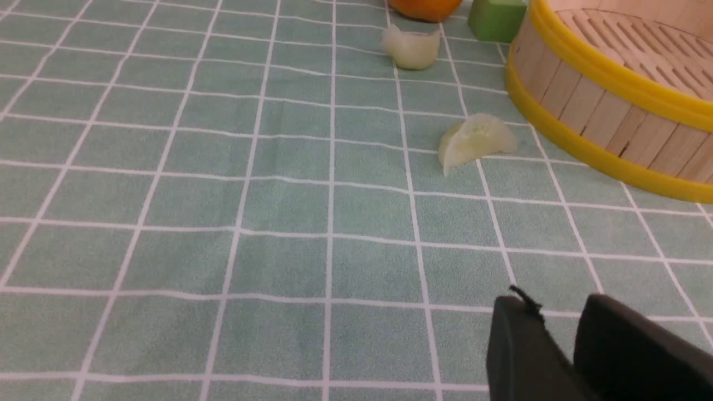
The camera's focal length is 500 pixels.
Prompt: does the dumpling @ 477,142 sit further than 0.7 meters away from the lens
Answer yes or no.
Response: no

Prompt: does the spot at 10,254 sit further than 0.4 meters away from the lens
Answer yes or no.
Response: no

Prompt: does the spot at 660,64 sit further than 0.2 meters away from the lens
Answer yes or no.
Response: yes

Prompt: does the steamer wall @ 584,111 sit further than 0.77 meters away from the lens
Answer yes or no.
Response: no

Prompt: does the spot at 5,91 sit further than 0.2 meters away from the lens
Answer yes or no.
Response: yes

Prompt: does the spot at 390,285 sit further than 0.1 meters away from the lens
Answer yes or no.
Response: yes

